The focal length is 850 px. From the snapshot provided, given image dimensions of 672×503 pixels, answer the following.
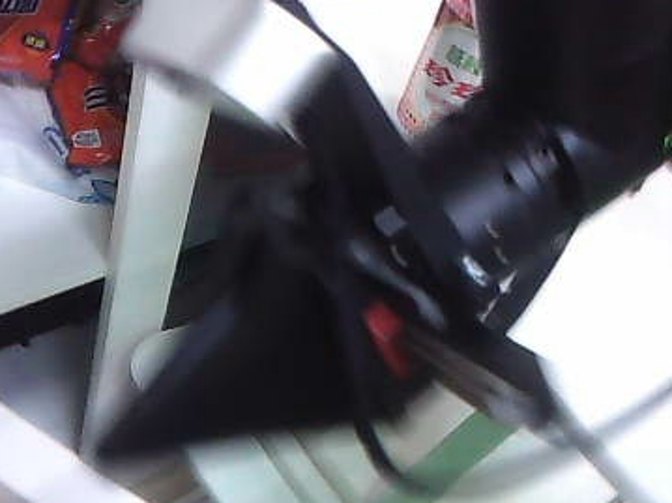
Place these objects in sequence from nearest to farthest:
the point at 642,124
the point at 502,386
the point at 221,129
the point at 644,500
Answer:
1. the point at 502,386
2. the point at 642,124
3. the point at 644,500
4. the point at 221,129

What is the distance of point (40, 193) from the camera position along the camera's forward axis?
880 millimetres

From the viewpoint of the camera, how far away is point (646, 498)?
43.7cm

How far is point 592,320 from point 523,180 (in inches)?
10.62

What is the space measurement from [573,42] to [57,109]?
77.6 centimetres

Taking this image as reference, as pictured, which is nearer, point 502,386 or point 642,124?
point 502,386

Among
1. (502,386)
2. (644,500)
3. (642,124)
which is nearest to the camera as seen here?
(502,386)

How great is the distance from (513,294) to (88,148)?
69.0 cm

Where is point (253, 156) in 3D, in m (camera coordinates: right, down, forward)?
(-0.079, -0.091, 0.809)

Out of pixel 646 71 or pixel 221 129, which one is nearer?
pixel 646 71

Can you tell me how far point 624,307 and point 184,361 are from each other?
349 mm

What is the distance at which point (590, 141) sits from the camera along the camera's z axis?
0.26 m

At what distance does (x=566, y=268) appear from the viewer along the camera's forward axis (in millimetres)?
526

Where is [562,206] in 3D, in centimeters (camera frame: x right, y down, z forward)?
(7.1, -1.4, 26.6)

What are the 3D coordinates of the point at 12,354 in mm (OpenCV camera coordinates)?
(-466, 148, 1228)

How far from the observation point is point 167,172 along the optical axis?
29.42 inches

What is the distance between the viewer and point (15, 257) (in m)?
0.82

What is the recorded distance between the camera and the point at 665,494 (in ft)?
1.44

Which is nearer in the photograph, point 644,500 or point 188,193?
point 644,500

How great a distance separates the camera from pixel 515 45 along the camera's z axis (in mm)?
246

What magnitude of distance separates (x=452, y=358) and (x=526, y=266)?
64 millimetres

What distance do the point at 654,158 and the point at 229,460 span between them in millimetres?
636

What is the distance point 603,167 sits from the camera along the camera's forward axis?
26.6 centimetres
